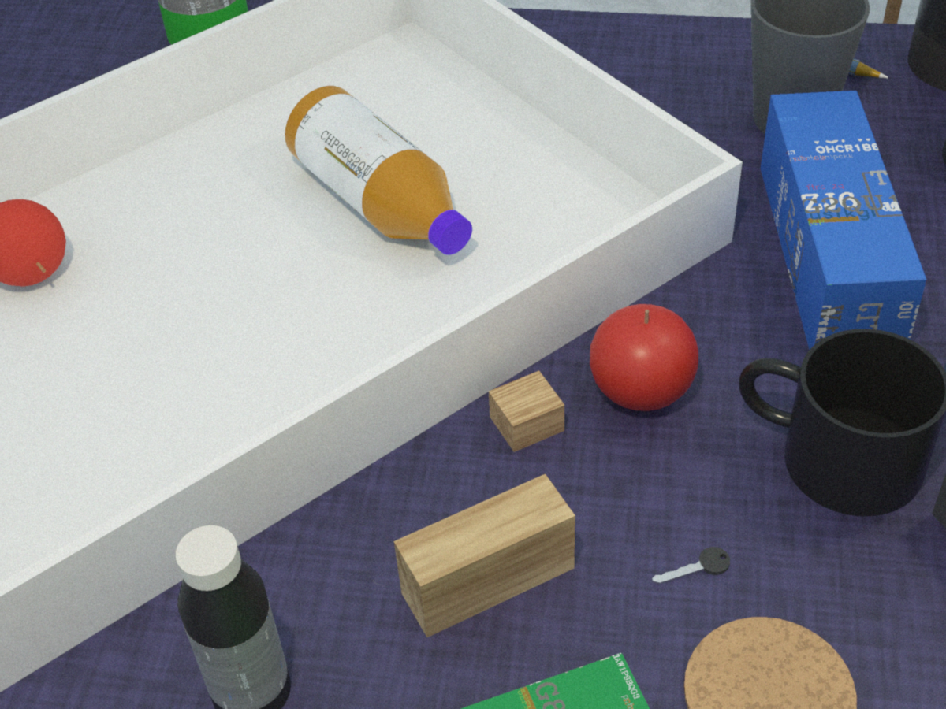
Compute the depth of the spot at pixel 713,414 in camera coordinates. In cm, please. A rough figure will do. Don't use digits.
Eighty-nine centimetres.
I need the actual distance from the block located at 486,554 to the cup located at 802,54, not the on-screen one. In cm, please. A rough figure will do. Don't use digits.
Forty-eight centimetres.
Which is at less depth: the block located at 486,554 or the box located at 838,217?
The block.
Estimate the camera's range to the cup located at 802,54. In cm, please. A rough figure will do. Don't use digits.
One hundred one centimetres.
